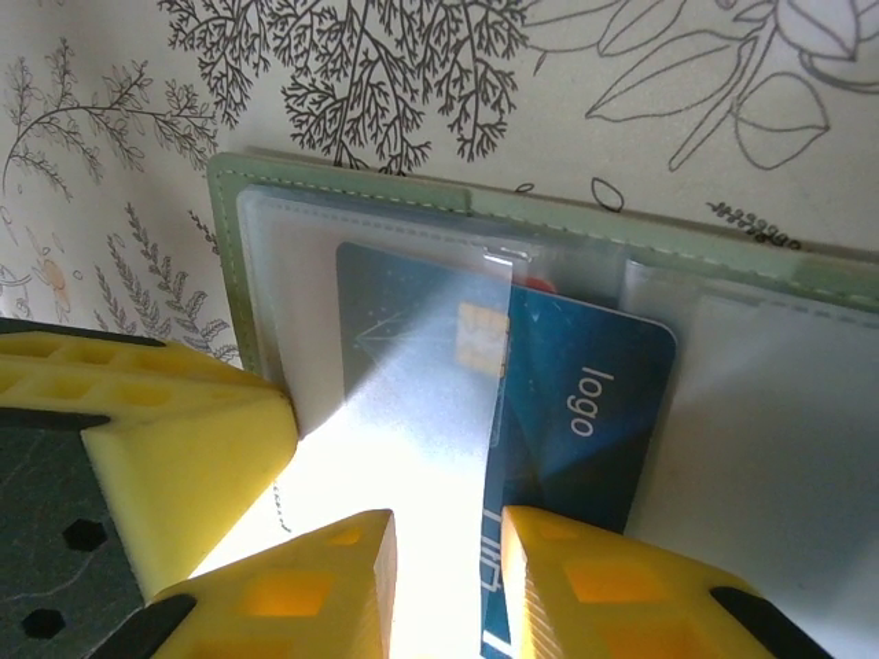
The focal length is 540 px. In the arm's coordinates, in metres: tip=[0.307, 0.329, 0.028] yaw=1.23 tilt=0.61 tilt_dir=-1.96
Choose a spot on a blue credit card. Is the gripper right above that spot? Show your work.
Blue credit card: pixel (587, 370)
Going straight down, the gripper lands at: (471, 509)
Offset right in the image ≈ 0.019 m
Offset up in the image ≈ 0.035 m
Image right, in the arm's axes = (cos(yaw), sin(yaw)) = (cos(1.23), sin(1.23)) = (0.334, 0.942)
Image up, in the arm's axes = (-sin(yaw), cos(yaw)) = (-0.942, 0.334)
Move = offset right * image right + offset up * image up = 0.019 * (0.334, 0.942) + 0.035 * (-0.942, 0.334) = (-0.027, 0.030) m
New position = tip + move = (0.307, 0.329) + (-0.027, 0.030) = (0.280, 0.359) m
Length of the move = sqrt((-0.027)^2 + 0.030^2) = 0.040 m
Lined up (within 0.02 m)? 0.040 >= 0.02, so no
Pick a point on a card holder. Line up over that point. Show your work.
Card holder: pixel (758, 486)
Going straight down, the gripper lands at: (471, 509)
Offset right in the image ≈ 0.043 m
Offset up in the image ≈ 0.023 m
Image right, in the arm's axes = (cos(yaw), sin(yaw)) = (cos(1.23), sin(1.23)) = (0.334, 0.942)
Image up, in the arm's axes = (-sin(yaw), cos(yaw)) = (-0.942, 0.334)
Move = offset right * image right + offset up * image up = 0.043 * (0.334, 0.942) + 0.023 * (-0.942, 0.334) = (-0.007, 0.048) m
New position = tip + move = (0.307, 0.329) + (-0.007, 0.048) = (0.300, 0.377) m
Length of the move = sqrt((-0.007)^2 + 0.048^2) = 0.049 m
Lined up before moving (within 0.02 m)? 0.049 >= 0.02, so no
